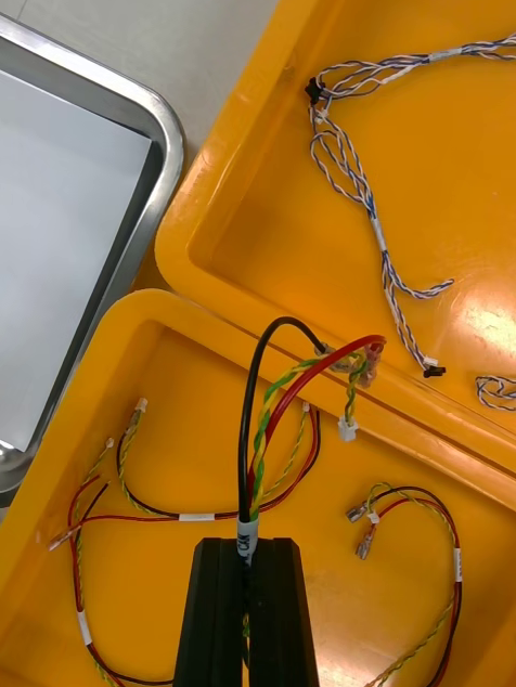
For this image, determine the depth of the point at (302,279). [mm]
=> 268 millimetres.
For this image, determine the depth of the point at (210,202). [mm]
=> 199 millimetres.
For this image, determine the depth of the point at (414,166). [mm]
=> 262 millimetres.
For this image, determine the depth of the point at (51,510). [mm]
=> 237 millimetres.
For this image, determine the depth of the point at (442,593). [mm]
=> 292 millimetres.
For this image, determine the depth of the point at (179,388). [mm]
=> 271 millimetres.
